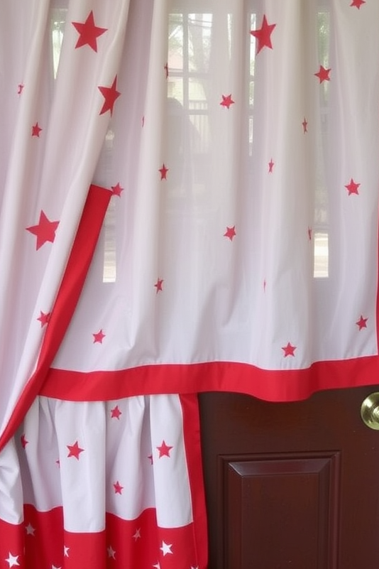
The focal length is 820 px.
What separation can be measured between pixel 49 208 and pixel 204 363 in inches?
16.5

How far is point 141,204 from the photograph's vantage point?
1525mm

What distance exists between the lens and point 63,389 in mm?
1587

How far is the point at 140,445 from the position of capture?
5.34 feet

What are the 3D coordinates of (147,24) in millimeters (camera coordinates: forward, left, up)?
(1543, 77, 475)

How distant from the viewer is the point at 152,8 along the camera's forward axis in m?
1.53

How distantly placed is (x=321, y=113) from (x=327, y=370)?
496 millimetres

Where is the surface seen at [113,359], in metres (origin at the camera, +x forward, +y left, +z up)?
(1.56, 0.15, -0.14)

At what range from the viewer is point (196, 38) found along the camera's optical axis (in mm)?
1542

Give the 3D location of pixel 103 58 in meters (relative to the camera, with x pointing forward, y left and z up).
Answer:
(1.51, 0.15, 0.40)

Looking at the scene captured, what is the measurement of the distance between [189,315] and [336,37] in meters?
0.59

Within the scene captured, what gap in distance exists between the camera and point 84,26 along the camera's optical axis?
1.51 m

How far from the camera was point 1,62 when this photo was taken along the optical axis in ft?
5.04

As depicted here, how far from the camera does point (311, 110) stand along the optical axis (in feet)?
5.14

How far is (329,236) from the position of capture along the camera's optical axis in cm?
159

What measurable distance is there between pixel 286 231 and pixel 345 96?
281 millimetres

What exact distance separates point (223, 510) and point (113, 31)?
0.97 m

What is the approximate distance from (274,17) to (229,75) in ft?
0.43
